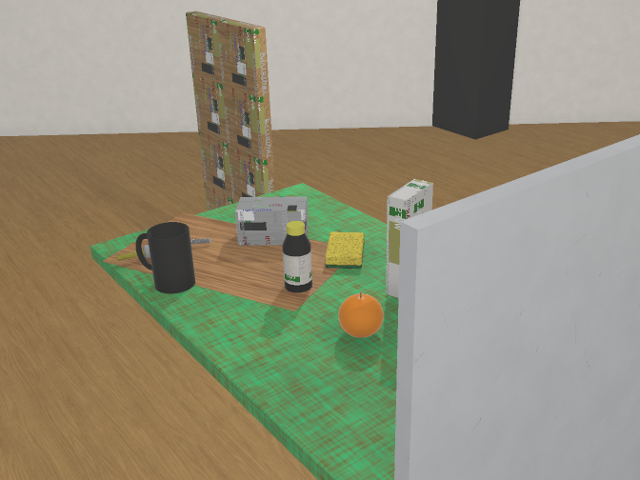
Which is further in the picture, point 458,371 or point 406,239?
point 458,371

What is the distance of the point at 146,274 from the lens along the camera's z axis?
49.97 inches

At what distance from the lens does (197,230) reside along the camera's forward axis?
1426 millimetres

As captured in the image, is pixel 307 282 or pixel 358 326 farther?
pixel 307 282

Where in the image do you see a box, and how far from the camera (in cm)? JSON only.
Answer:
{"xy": [269, 219], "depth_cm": 133.3}

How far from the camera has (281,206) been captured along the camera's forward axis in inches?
52.85

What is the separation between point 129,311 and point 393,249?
1.724 m

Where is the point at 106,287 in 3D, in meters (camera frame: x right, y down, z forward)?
(-0.838, 0.185, 2.802)

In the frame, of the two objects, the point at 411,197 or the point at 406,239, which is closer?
the point at 406,239

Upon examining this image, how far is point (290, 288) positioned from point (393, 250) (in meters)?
0.188

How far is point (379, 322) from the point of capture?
1050mm

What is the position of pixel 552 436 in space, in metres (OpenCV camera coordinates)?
(0.271, 0.229, 0.824)

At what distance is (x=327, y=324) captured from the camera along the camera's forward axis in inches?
43.61

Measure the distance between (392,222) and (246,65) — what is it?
1.450 m

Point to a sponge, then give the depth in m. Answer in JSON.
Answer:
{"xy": [345, 250], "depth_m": 1.274}

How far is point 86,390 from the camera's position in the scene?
2.224 m

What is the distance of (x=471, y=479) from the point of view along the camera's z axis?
0.743 metres

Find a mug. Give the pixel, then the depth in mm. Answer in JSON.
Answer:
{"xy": [169, 256], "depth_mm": 1174}

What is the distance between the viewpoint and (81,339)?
247.8cm

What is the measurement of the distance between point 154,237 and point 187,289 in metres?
0.103

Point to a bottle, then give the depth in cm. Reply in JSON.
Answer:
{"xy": [297, 258], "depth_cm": 116.7}
